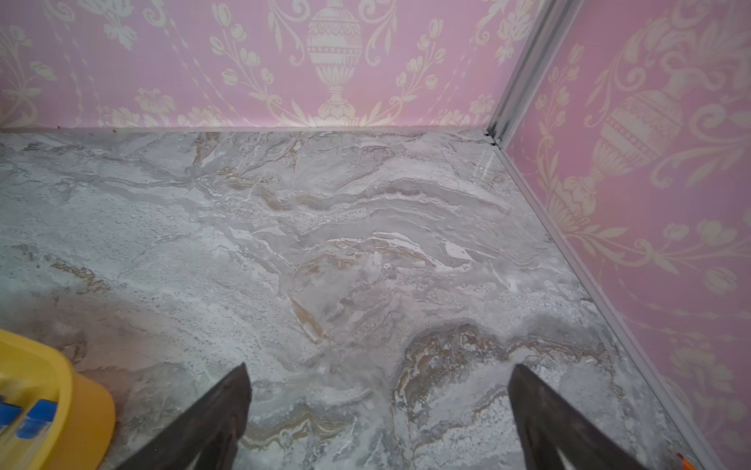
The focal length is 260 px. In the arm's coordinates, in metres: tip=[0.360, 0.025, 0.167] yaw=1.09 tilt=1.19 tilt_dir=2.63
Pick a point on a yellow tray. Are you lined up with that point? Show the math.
Yellow tray: pixel (84, 410)
Going straight down, the gripper lands at: (360, 434)
Error right in the image ~ -0.179 m
Error up in the image ~ 0.004 m
Image right, in the arm's axes = (cos(yaw), sin(yaw)) = (cos(1.09), sin(1.09)) = (0.462, 0.887)
Image up, in the arm's axes = (-sin(yaw), cos(yaw)) = (-0.887, 0.462)
Move = error right * image right + error up * image up = -0.179 * (0.462, 0.887) + 0.004 * (-0.887, 0.462) = (-0.086, -0.157) m
New position = tip + move = (0.360, 0.025) + (-0.086, -0.157) = (0.274, -0.132) m
Distance to move = sqrt((-0.086)**2 + (-0.157)**2) = 0.179 m
Lined up (within 0.02 m)? 0.179 >= 0.02, so no
